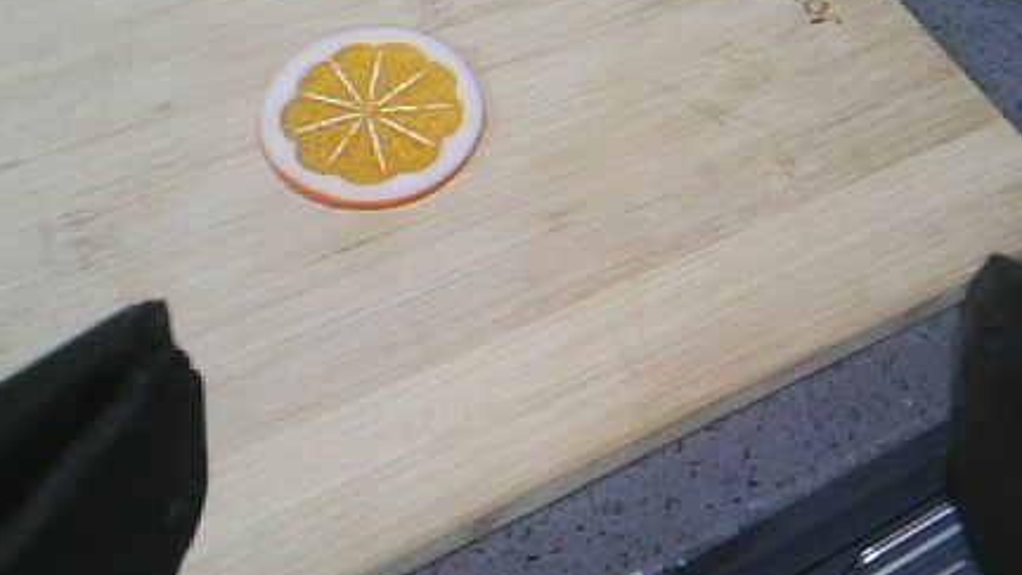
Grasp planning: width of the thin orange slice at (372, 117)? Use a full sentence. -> The real-world width of the thin orange slice at (372, 117) is close to 5.7 cm.
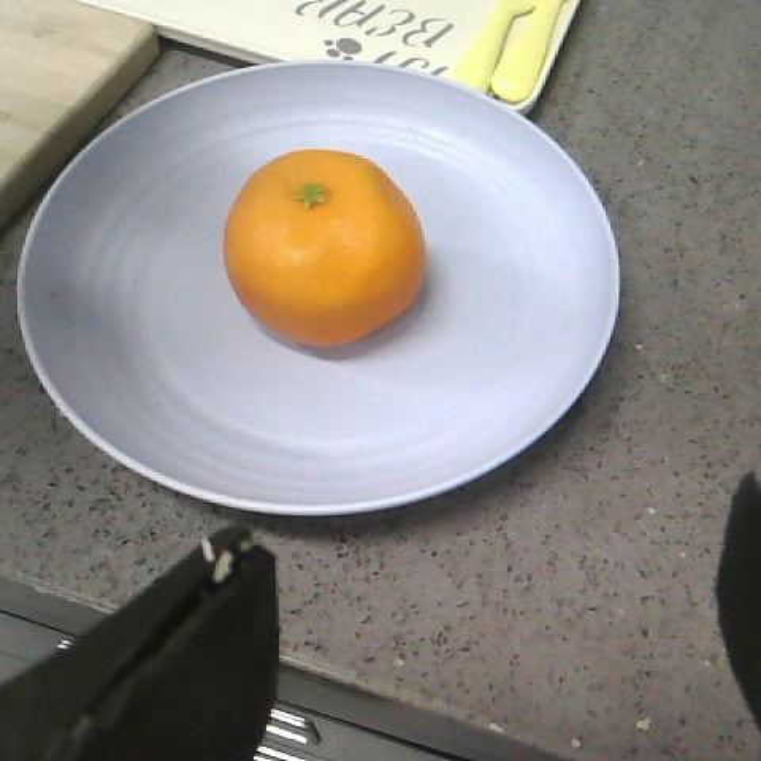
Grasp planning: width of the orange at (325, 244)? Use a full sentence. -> The real-world width of the orange at (325, 244) is close to 7.1 cm.
